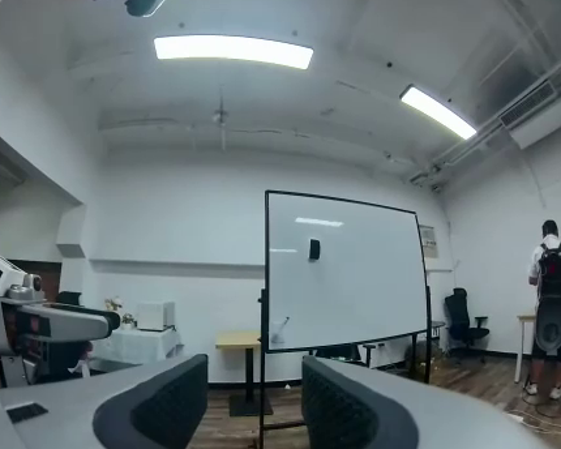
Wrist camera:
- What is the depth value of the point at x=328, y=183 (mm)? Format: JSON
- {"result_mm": 2934}
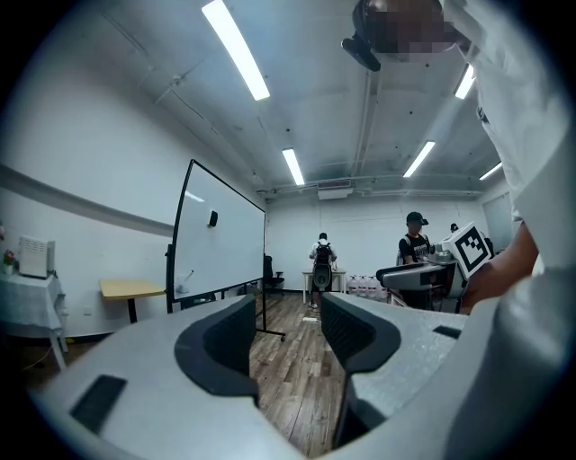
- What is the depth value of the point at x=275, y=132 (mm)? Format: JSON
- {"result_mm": 2334}
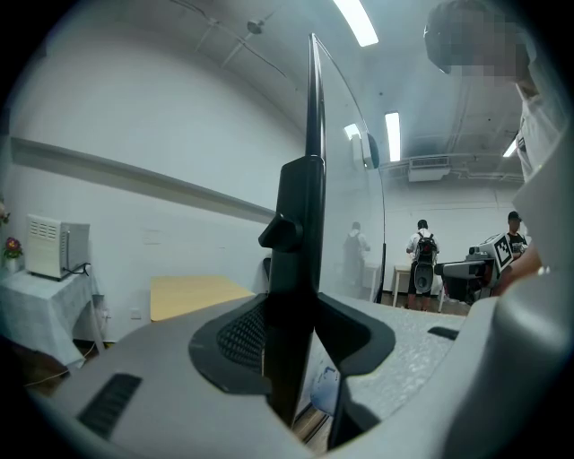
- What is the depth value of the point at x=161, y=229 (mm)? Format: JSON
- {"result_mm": 847}
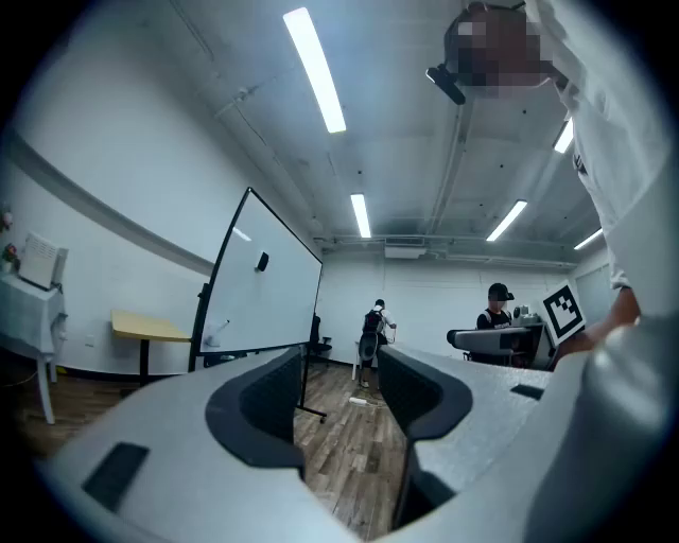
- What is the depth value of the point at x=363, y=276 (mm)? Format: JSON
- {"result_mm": 4365}
